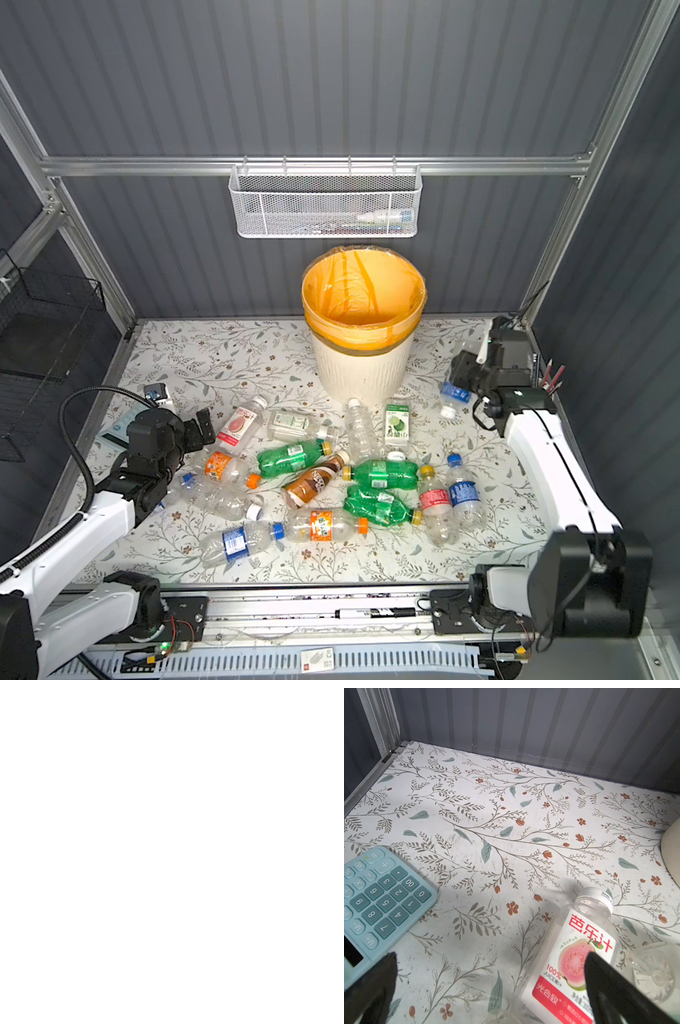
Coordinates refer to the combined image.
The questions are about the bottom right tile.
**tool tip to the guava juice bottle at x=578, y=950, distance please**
13.1 cm

